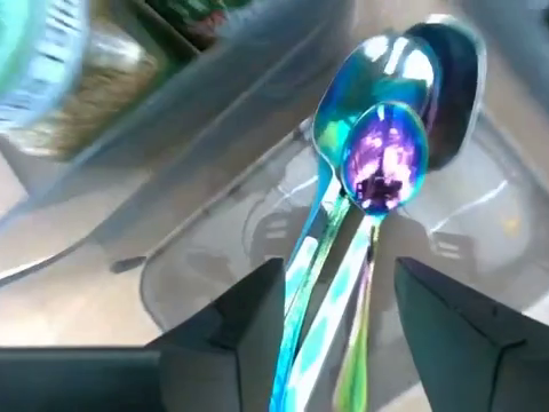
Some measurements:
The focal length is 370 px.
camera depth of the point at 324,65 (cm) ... 16.1
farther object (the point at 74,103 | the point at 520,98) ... point at 520,98
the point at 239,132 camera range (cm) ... 17.0
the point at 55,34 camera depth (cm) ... 6.8
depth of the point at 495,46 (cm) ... 14.1
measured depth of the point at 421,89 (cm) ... 11.5
